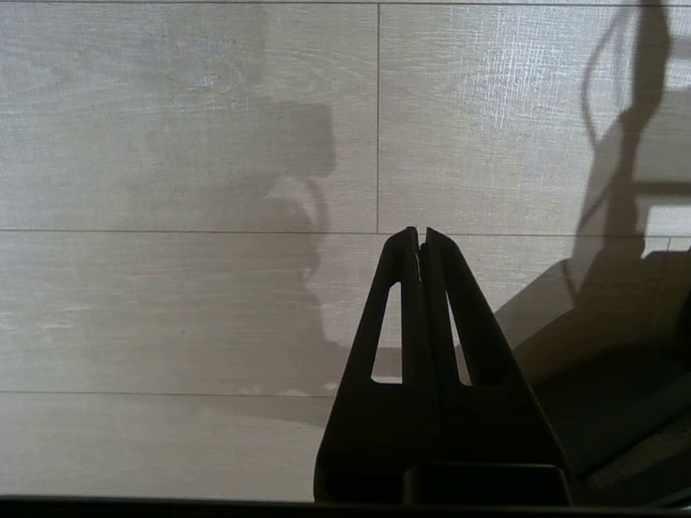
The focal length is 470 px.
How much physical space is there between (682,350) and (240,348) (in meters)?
0.471

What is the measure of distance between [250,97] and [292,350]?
262 mm

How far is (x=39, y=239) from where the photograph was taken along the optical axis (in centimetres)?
48.7

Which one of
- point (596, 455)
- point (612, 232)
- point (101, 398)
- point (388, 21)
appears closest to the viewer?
point (596, 455)

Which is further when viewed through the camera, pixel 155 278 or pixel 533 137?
pixel 155 278

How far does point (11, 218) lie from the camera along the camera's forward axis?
48.0cm

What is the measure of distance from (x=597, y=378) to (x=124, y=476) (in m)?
0.580

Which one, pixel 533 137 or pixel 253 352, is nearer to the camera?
pixel 533 137

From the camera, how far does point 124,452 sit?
59.4 centimetres

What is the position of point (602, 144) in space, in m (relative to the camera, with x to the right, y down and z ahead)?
(0.229, -0.102, 0.402)

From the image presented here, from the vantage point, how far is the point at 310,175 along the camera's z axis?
0.437 meters

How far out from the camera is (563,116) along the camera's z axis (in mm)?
396

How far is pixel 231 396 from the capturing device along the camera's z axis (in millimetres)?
546

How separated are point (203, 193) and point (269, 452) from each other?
12.84 inches

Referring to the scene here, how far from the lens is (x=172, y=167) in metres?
0.445

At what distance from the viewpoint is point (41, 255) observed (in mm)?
494

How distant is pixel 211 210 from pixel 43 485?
0.461 meters

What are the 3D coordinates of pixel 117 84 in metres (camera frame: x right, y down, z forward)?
(-0.197, -0.151, 0.419)

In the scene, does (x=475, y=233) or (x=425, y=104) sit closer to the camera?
(x=425, y=104)

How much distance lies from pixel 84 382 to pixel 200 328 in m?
0.165

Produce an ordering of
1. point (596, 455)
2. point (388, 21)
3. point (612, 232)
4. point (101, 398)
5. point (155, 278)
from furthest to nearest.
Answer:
point (101, 398) → point (155, 278) → point (612, 232) → point (388, 21) → point (596, 455)

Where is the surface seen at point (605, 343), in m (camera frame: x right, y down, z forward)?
(0.278, 0.090, 0.480)

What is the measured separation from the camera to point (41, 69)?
420mm
